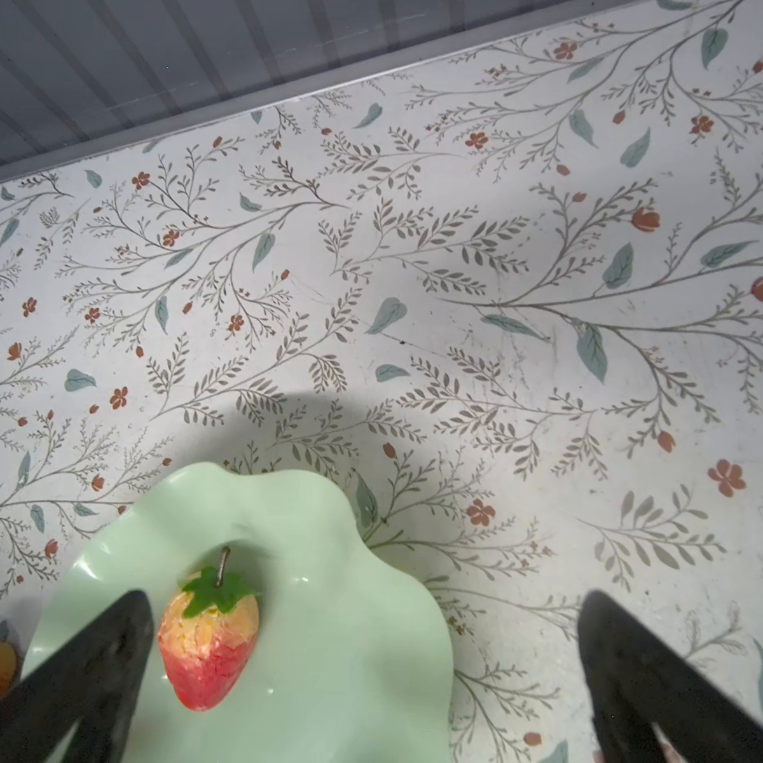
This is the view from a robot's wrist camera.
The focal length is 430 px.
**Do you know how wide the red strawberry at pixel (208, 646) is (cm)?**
4.9 centimeters

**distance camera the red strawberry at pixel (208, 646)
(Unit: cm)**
21.5 centimeters

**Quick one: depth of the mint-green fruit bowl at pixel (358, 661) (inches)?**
9.3 inches

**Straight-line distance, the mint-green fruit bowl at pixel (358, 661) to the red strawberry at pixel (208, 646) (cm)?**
8.0 centimeters

